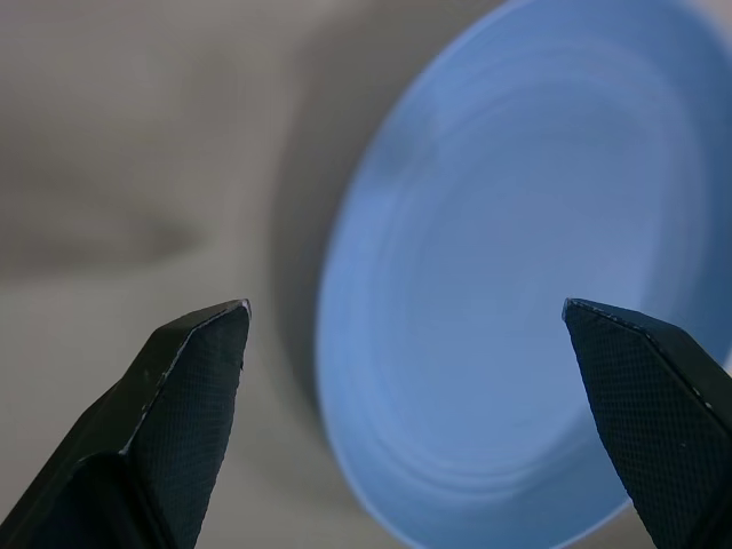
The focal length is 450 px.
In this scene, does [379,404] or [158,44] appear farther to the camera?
[379,404]

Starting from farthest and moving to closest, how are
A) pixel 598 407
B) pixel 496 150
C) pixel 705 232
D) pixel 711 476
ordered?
1. pixel 705 232
2. pixel 496 150
3. pixel 598 407
4. pixel 711 476

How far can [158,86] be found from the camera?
0.108 m

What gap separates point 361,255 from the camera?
0.441 feet

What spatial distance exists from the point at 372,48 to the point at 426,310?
82mm

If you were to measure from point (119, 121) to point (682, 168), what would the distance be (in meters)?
0.204

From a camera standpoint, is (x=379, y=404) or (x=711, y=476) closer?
(x=711, y=476)

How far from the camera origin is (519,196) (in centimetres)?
15.7

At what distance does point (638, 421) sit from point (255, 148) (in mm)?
106

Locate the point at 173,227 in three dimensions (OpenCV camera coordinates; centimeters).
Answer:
(-5.0, -1.3, 11.7)

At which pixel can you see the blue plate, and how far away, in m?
[526, 276], 0.166 m

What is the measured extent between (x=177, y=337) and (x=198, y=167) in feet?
0.191

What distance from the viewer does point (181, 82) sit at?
11.0 cm

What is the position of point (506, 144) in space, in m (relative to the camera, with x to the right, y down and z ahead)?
(0.047, -0.044, 0.150)

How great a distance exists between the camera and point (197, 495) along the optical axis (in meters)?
0.073

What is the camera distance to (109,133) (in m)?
0.106

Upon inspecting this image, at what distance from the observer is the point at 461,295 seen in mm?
156

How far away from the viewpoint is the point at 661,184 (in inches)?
7.24
